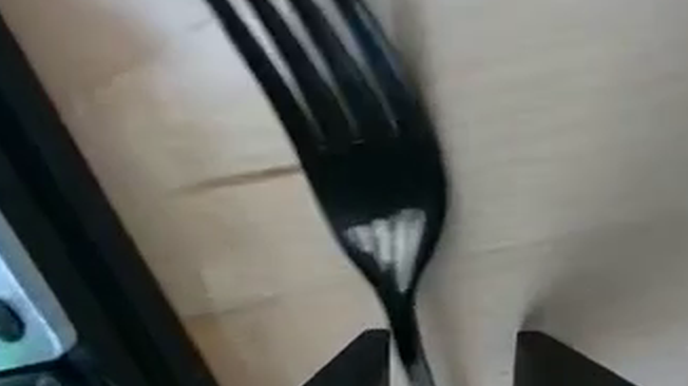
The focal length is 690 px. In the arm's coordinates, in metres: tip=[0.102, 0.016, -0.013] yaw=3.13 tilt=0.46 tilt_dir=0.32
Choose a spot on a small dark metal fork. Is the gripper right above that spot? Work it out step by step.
Small dark metal fork: at (351, 114)
Where the gripper would land: (458, 345)
Gap right in the image ≈ -0.016 m
Gap up in the image ≈ 0.037 m
Image right, in the arm's axes = (cos(yaw), sin(yaw)) = (cos(3.13), sin(3.13)) = (-1.000, 0.012)
Image up, in the arm's axes = (-sin(yaw), cos(yaw)) = (-0.012, -1.000)
Move = gap right * image right + gap up * image up = -0.016 * (-1.000, 0.012) + 0.037 * (-0.012, -1.000) = (0.016, -0.037) m
Goal = tip + move = (0.102, 0.016) + (0.016, -0.037) = (0.118, -0.021) m
Length of the move = sqrt(0.016^2 + (-0.037)^2) = 0.040 m
Lined up (within 0.02 m)? 0.040 >= 0.02, so no
